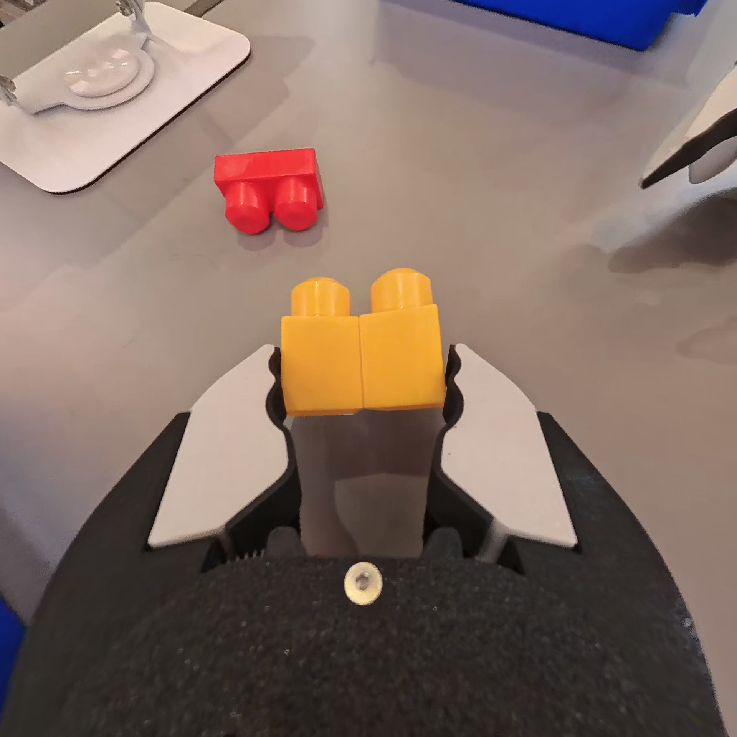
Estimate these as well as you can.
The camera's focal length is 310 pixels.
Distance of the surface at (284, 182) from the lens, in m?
0.192m

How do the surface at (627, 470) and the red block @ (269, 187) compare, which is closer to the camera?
The surface at (627, 470)

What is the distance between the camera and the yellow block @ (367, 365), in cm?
11.6cm

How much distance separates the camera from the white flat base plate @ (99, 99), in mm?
260mm

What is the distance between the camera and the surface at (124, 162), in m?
0.246m

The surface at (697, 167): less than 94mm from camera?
No

